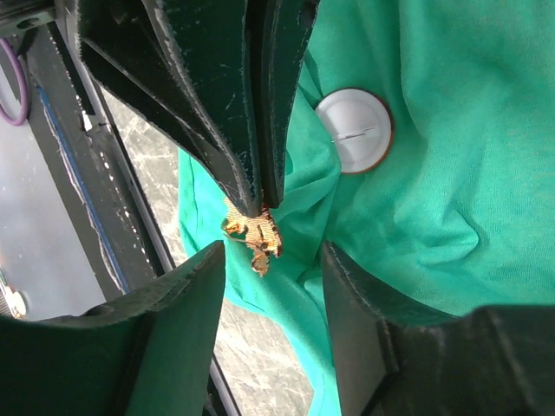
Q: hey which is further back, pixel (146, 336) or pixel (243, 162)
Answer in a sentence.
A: From the camera's viewpoint, the farther of pixel (146, 336) and pixel (243, 162) is pixel (243, 162).
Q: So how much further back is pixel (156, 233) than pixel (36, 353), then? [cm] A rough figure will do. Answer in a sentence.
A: From the camera, pixel (156, 233) is more distant than pixel (36, 353) by 27 centimeters.
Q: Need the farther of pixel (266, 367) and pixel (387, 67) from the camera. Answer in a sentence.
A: Comparing how far pixel (266, 367) and pixel (387, 67) are from the camera, the farther is pixel (266, 367).
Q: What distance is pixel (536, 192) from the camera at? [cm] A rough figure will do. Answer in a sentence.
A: The camera is separated from pixel (536, 192) by 14 centimeters.
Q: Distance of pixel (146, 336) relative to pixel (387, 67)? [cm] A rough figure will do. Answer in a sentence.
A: In the real scene, pixel (387, 67) and pixel (146, 336) are separated by 15 centimeters, point to point.
